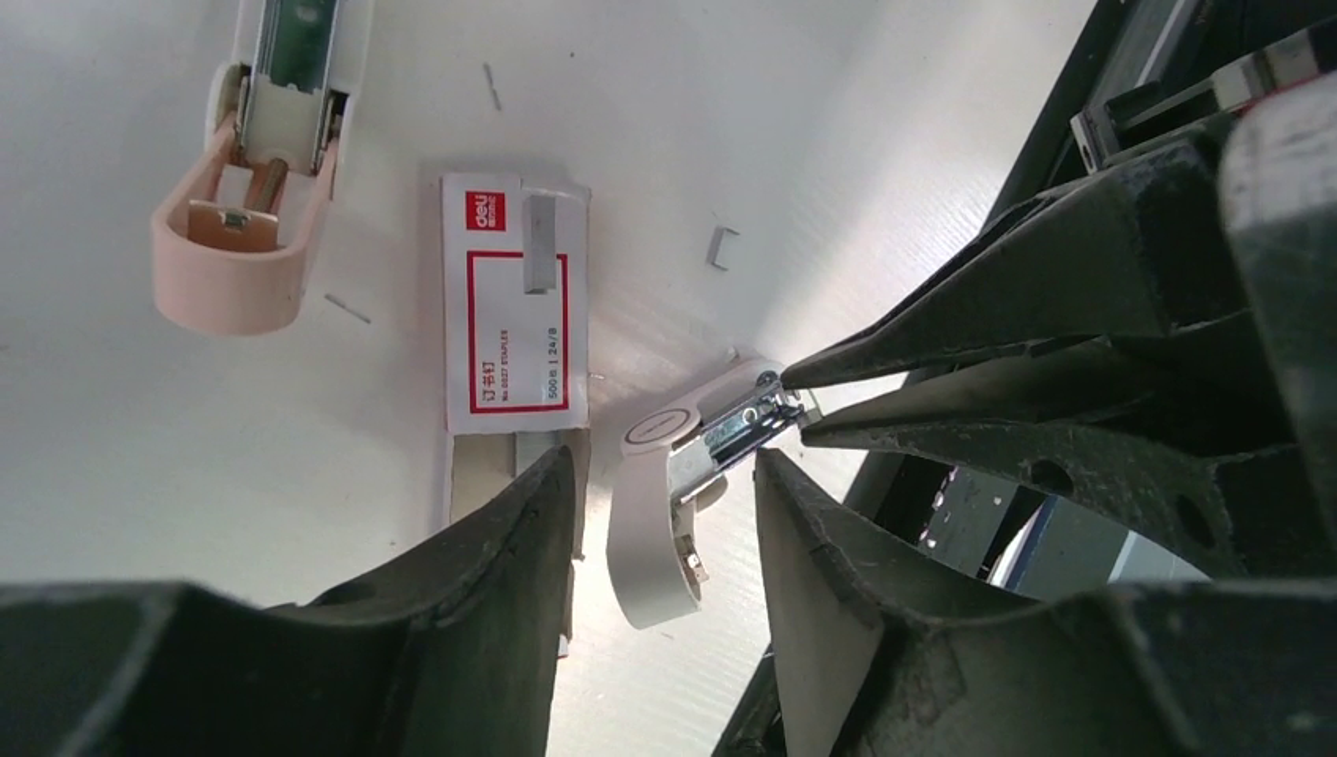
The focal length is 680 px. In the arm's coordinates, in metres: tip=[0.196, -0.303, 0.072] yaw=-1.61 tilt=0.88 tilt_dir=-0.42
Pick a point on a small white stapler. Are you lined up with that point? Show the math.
Small white stapler: at (740, 418)
Going straight down, the gripper lands at: (595, 432)
Error right in the image ≈ 0.045 m
Error up in the image ≈ 0.002 m
Image right, in the arm's axes = (cos(yaw), sin(yaw)) = (cos(-1.61), sin(-1.61)) = (-0.039, -0.999)
Image up, in the arm's axes = (-sin(yaw), cos(yaw)) = (0.999, -0.039)
Move = error right · image right + error up · image up = 0.045 · (-0.039, -0.999) + 0.002 · (0.999, -0.039) = (0.000, -0.045) m
New position = tip + move = (0.196, -0.303) + (0.000, -0.045) = (0.196, -0.348) m
Distance to move = √(0.000² + (-0.045)²) = 0.045 m
Lined up (within 0.02 m)? 0.045 ≥ 0.02, so no
